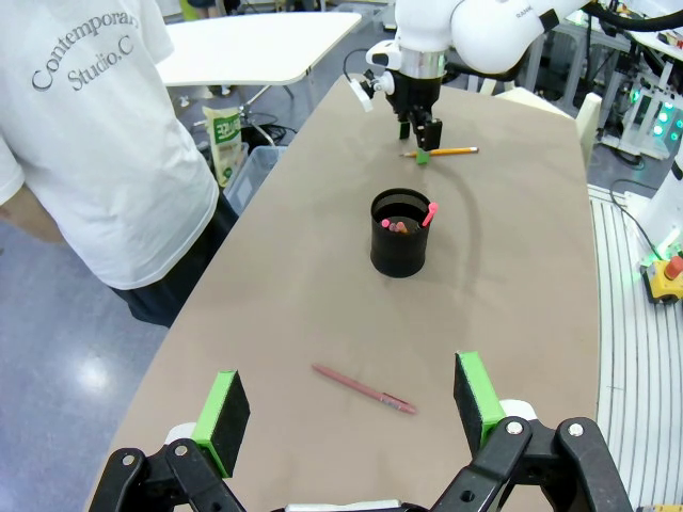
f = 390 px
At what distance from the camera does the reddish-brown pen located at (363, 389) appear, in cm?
around 46 centimeters
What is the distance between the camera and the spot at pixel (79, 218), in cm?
around 54 centimeters
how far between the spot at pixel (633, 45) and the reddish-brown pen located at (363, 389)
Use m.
around 2.60 meters
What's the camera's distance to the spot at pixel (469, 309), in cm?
around 52 centimeters
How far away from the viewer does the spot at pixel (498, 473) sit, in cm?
around 8 centimeters
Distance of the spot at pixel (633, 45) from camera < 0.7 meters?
no
